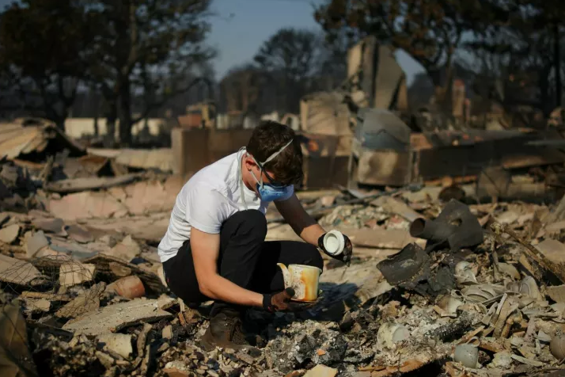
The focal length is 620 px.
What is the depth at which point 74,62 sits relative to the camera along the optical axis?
2194 centimetres

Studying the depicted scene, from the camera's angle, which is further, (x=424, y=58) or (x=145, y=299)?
(x=424, y=58)

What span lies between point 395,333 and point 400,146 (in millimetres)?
5811

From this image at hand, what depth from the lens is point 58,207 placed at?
27.5 ft

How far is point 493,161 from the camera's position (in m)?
10.3

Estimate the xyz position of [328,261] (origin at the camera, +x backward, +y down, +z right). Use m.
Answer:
(-5.74, 0.67, 0.42)

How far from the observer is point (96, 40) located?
22078mm

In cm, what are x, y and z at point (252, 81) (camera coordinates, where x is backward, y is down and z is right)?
(-2959, -507, -146)

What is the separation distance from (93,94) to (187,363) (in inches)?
1439

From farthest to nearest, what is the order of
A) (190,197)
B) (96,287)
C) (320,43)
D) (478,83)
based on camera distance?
(320,43)
(478,83)
(96,287)
(190,197)

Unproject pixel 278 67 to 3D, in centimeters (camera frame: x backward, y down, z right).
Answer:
(-4812, -933, -29)

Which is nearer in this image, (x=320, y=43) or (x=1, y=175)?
(x=1, y=175)

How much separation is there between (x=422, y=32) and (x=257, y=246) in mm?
21653

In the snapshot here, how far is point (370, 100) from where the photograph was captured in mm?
15471

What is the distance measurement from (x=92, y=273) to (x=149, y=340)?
140cm

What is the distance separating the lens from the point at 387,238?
588cm

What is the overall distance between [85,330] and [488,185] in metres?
6.23

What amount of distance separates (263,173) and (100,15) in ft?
65.6

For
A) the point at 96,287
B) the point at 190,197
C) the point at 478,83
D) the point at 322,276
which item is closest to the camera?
the point at 190,197

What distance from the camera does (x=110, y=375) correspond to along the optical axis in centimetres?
295

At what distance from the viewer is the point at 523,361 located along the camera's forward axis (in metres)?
3.50

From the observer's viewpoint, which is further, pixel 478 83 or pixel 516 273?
pixel 478 83

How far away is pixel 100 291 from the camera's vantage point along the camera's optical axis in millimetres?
4048
